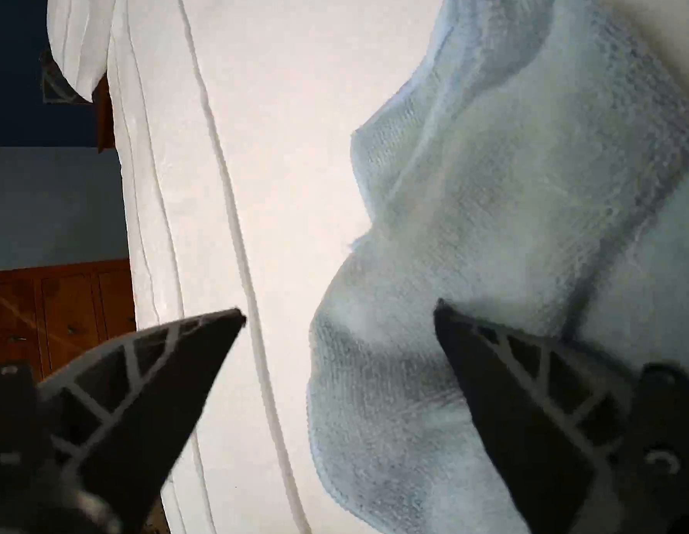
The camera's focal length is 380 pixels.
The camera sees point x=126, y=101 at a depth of 78 centimetres.
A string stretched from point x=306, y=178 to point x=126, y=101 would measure 81 centimetres.
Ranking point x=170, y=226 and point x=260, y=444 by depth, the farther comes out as point x=170, y=226.
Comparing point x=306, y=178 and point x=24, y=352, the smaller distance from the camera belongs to point x=306, y=178.
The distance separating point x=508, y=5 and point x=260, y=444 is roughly 28 centimetres.
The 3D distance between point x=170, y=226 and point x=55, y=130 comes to 218 centimetres.
